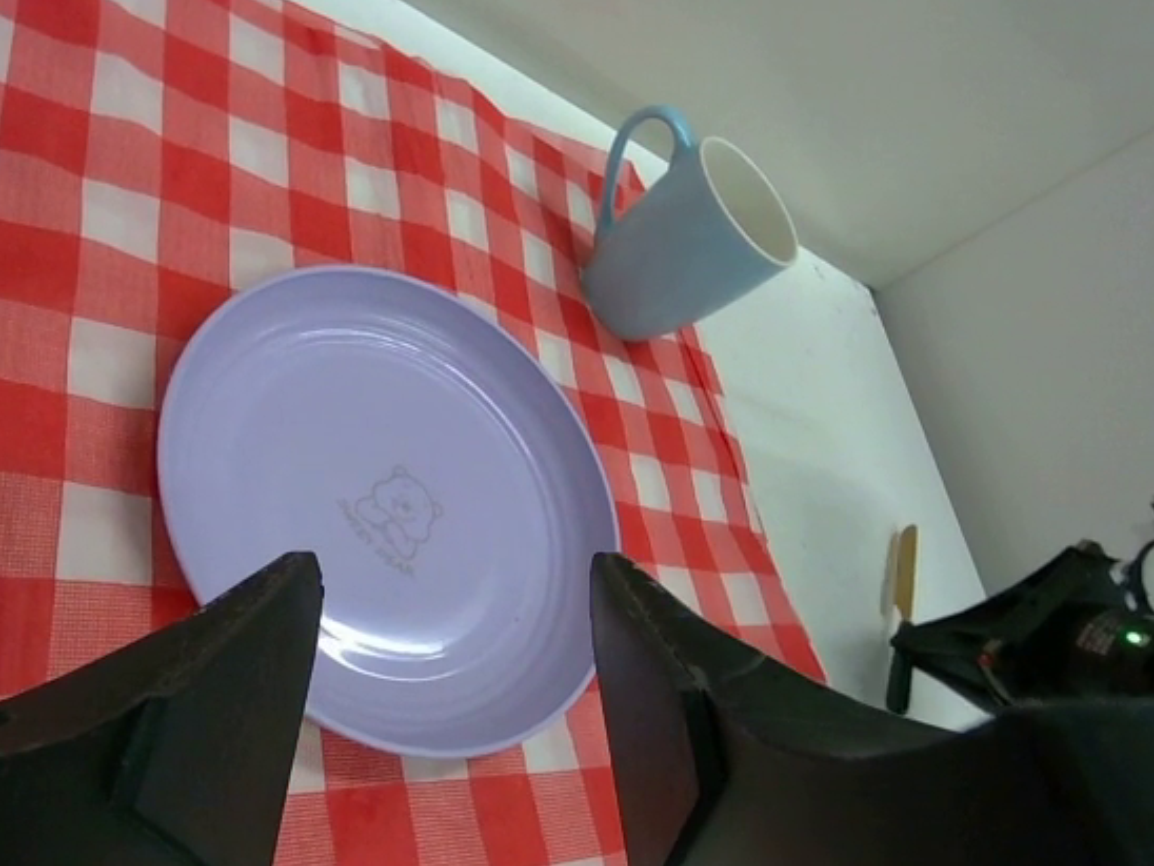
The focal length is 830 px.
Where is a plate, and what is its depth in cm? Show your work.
Pixel: (354, 418)
Edges: (212, 316), (574, 698)
Apparent size = √((574 - 212)² + (698 - 316)²) = 526 px
Actual size ≈ 19.4 cm
Distance = focal length × actual size / apparent size = 830 × 19.4 / 526 = 30.6 cm
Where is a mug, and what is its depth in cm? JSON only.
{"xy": [706, 237], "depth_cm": 42.4}
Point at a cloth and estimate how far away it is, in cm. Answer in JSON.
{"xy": [171, 138], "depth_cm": 33.9}
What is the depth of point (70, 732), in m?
0.068
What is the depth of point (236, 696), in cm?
10.1
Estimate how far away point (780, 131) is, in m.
0.666
